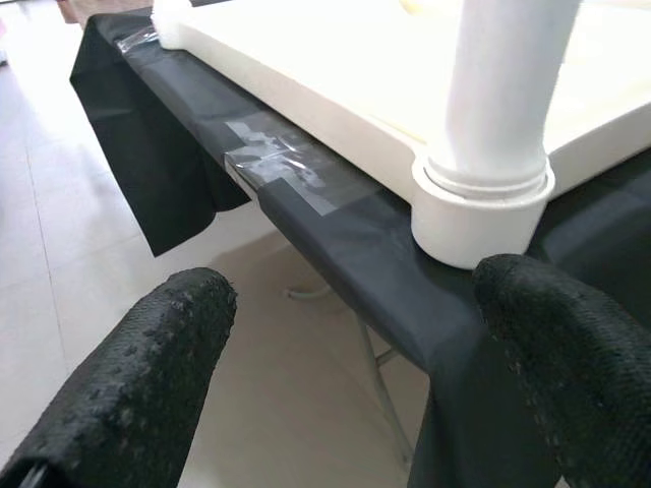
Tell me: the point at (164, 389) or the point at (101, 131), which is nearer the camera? the point at (164, 389)
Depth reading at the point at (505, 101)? 155 mm
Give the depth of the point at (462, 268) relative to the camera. 206 mm
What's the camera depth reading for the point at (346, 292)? 214 mm
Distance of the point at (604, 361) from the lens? 63 mm
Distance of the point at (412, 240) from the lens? 225 mm
